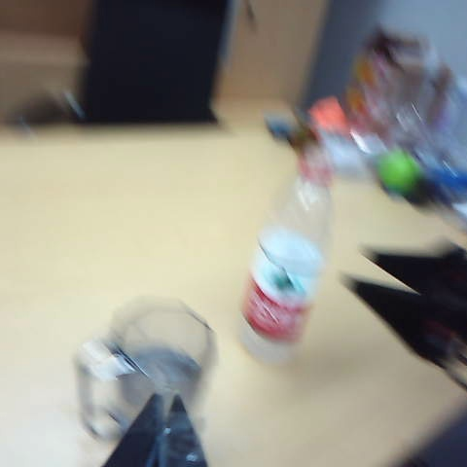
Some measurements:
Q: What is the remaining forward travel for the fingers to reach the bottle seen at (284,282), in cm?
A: 29.7
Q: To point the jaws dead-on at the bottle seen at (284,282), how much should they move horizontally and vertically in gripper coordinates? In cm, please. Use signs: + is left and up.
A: (-8.1, -17.5)
